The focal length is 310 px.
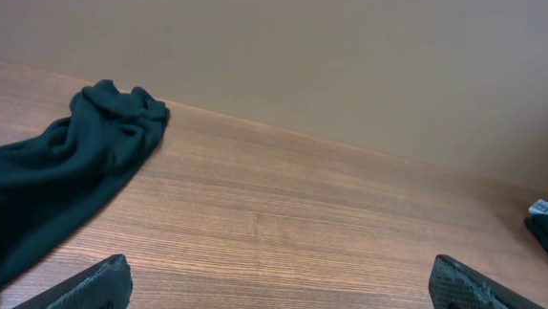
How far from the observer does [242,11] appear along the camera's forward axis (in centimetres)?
51.9

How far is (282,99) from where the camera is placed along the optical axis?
612 millimetres

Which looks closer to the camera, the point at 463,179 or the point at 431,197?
the point at 431,197

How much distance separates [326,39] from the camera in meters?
0.553

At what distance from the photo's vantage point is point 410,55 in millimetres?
582

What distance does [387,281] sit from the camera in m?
0.356

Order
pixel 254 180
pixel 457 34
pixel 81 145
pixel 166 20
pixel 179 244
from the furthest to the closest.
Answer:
1. pixel 457 34
2. pixel 166 20
3. pixel 254 180
4. pixel 81 145
5. pixel 179 244

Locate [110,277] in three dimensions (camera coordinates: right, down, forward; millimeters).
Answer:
(-45, 34, 85)

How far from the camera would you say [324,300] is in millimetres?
305

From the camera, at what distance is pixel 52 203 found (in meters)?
0.288

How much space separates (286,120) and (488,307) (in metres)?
0.579

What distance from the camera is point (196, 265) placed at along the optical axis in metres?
0.297

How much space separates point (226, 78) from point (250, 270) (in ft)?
1.237

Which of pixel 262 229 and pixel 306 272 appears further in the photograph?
pixel 262 229

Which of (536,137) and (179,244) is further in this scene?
(536,137)

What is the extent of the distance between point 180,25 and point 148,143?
8.95 inches

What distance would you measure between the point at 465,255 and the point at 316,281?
0.900ft

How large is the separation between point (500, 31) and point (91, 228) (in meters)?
0.724

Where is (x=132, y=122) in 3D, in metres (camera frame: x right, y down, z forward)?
(-0.195, -0.043, 0.433)

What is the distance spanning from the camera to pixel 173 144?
0.469 metres

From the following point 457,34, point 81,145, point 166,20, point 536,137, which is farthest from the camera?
point 536,137

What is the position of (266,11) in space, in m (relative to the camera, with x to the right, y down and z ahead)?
(-0.012, -0.239, 0.521)

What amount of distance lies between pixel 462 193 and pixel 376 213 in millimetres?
300
